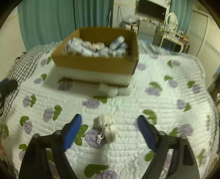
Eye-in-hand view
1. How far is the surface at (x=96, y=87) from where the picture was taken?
About 24.1 cm from the camera.
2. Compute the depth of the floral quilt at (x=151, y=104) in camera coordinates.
It's about 20.9 cm away.
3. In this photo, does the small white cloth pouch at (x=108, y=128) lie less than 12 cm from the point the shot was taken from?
No
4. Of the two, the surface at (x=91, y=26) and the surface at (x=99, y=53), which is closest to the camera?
Should be the surface at (x=99, y=53).
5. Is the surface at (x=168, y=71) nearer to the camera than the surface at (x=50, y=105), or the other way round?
The closer one is the surface at (x=50, y=105).
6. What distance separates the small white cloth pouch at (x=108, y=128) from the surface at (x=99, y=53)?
About 21.8 cm apart.
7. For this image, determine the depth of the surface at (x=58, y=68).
Its depth is about 20.2 cm.
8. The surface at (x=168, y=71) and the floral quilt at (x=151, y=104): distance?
I'd say 20.0 cm.
